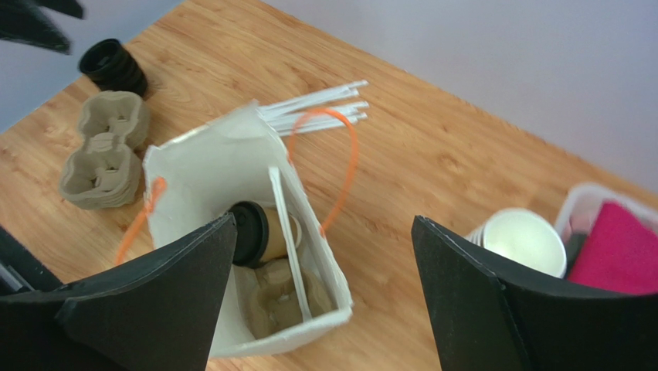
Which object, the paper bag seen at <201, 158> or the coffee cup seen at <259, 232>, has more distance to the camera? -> coffee cup
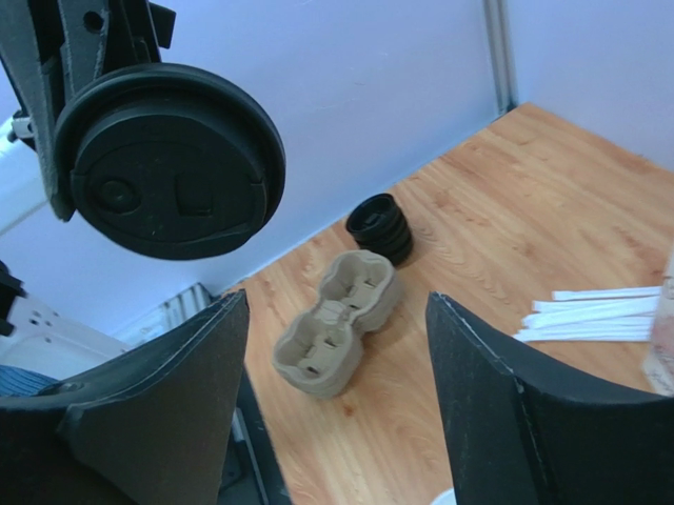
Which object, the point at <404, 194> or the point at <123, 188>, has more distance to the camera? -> point at <404, 194>
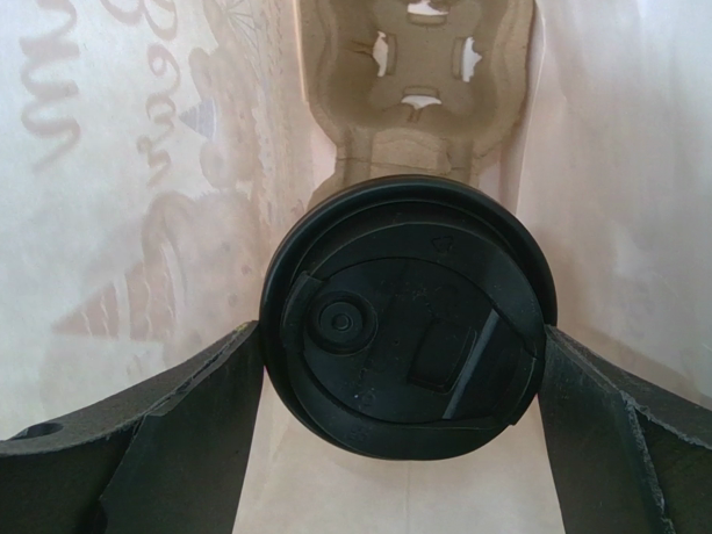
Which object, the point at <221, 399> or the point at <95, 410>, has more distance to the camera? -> point at <221, 399>
